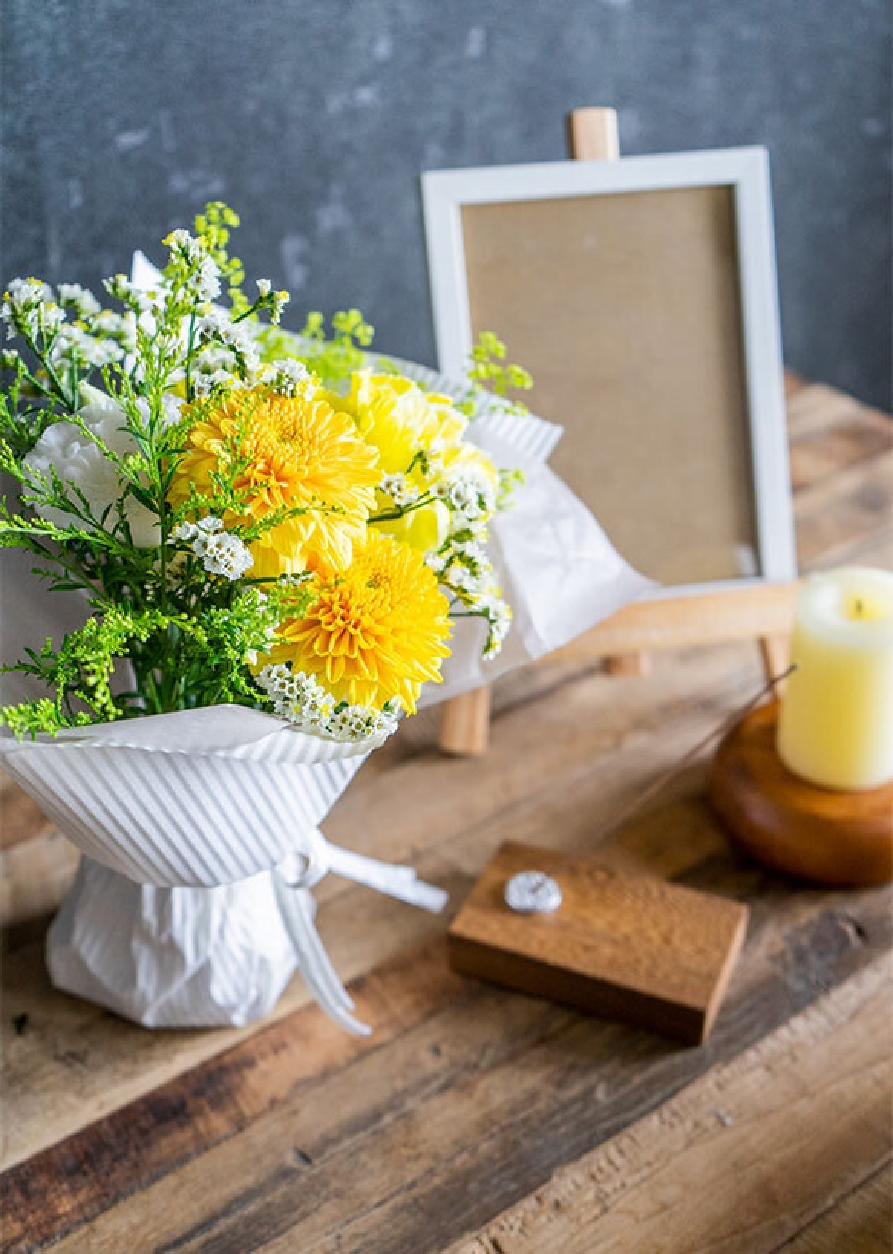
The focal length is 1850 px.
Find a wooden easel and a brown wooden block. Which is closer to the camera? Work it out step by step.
Wooden easel: at (659, 613), depth ≈ 75.2 cm
Brown wooden block: at (604, 942), depth ≈ 65.4 cm
Compare the depths: 65.4 < 75.2
Closer to the camera: brown wooden block
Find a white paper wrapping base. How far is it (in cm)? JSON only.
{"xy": [172, 950], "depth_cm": 63.8}
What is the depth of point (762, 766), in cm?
70.5
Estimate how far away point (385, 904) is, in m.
0.701
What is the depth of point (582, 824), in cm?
73.1
